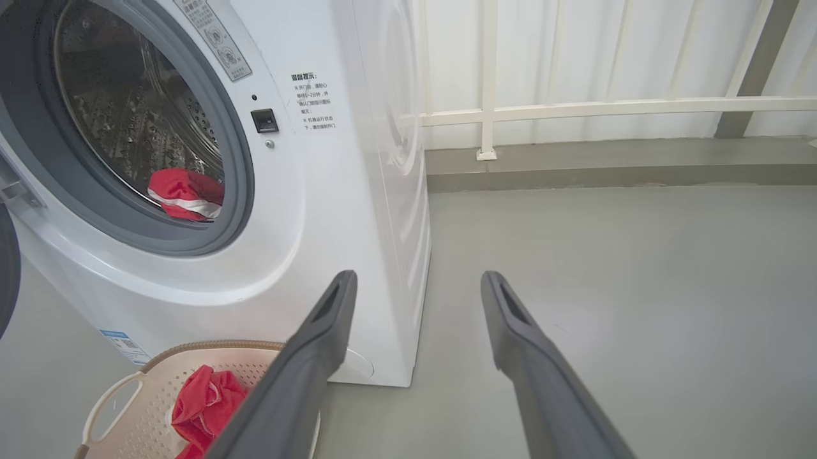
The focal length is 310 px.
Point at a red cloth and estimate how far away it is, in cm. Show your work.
Position in the image: (186, 192)
Endpoints: (179, 217), (191, 170)
Apparent span = √((191 − 179)² + (217 − 170)²) = 49 px
Real span ≈ 8.0 cm
Depth = focal length × real span / apparent span = 310 × 8.0 / 49 = 50.6 cm
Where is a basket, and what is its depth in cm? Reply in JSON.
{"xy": [140, 437], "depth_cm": 48.0}
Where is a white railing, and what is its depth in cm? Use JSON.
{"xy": [673, 104], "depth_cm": 104.6}
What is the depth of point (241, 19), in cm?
24.6
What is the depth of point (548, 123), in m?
1.279
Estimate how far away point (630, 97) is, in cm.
108.9
